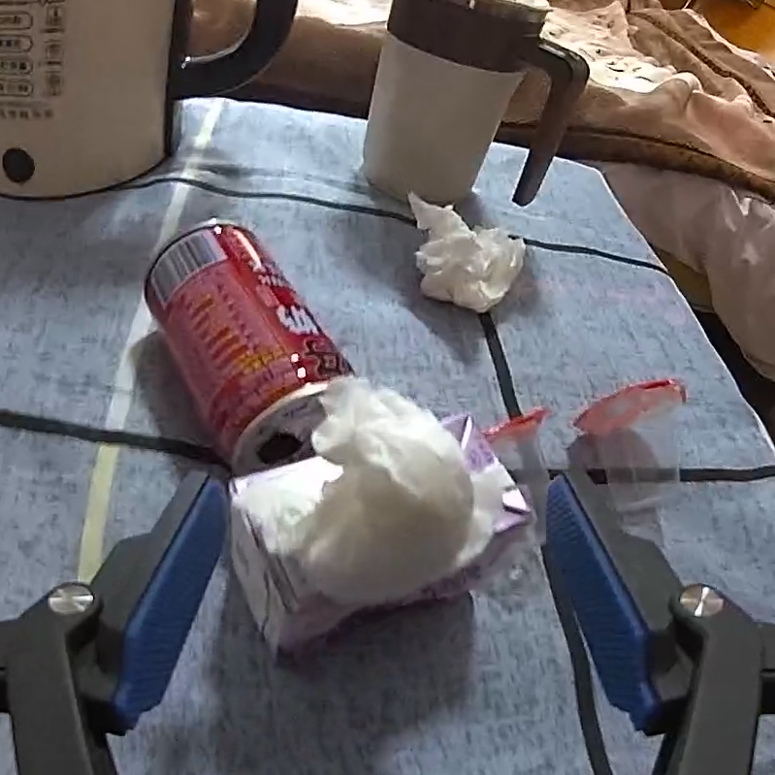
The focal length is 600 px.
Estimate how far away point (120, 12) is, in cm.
24.1
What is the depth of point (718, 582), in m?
0.196
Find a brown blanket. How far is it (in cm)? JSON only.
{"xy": [738, 129], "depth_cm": 88.2}
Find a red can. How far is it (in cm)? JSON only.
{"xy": [253, 356], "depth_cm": 17.3}
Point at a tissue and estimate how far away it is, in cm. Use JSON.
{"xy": [468, 269], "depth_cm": 26.7}
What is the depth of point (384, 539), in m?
0.104
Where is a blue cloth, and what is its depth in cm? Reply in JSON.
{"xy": [403, 768], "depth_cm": 13.3}
